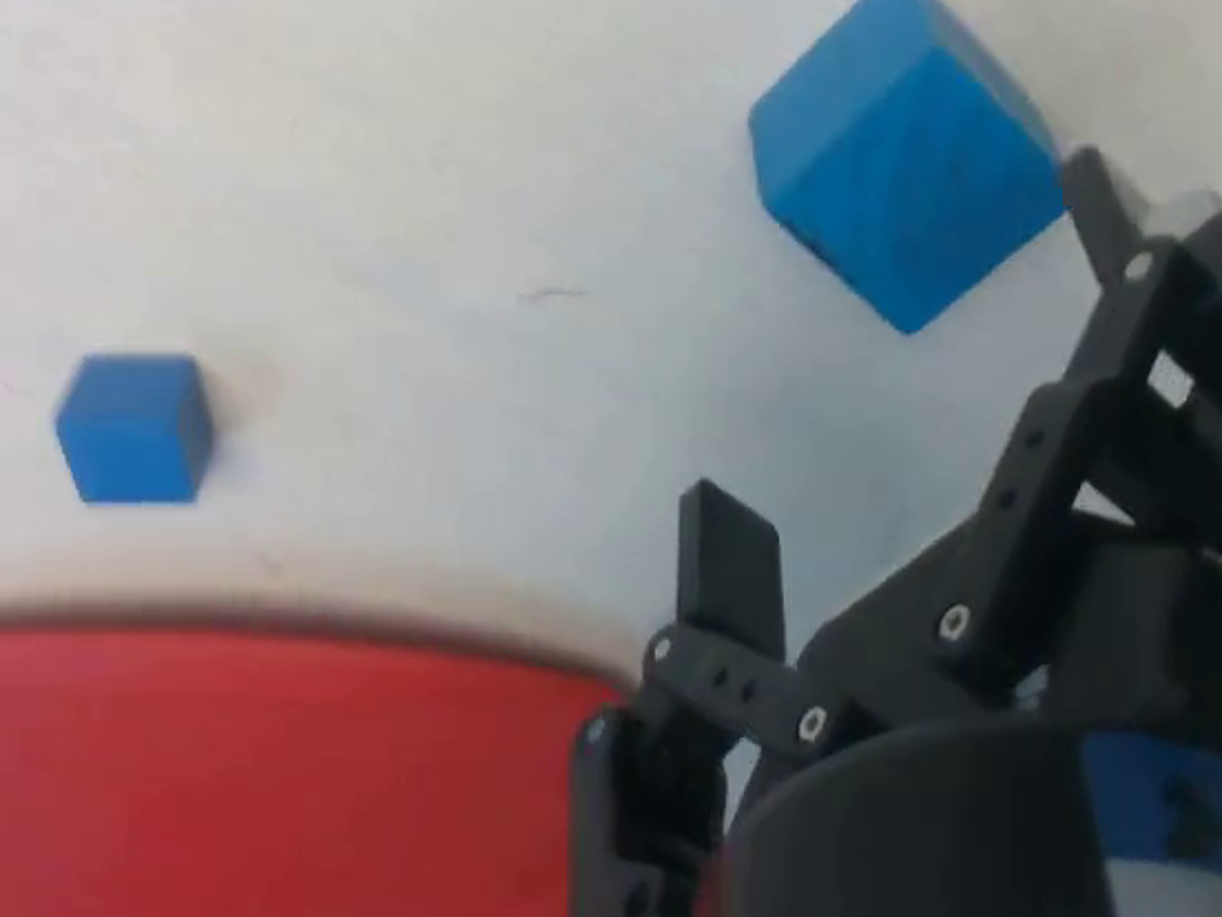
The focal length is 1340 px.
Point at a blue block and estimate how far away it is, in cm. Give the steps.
Pixel: (902, 153)
Endpoints: (805, 56), (1002, 260)
Size in pixels = sqrt((1002 - 805)^2 + (260 - 56)^2) = 284 px
Actual size ≈ 6.4 cm
Distance = focal length * actual size / size in pixels = 1340 * 6.4 / 284 = 30.2 cm
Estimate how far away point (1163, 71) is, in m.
0.316
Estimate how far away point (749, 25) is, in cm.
30.5
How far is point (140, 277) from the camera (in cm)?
34.1
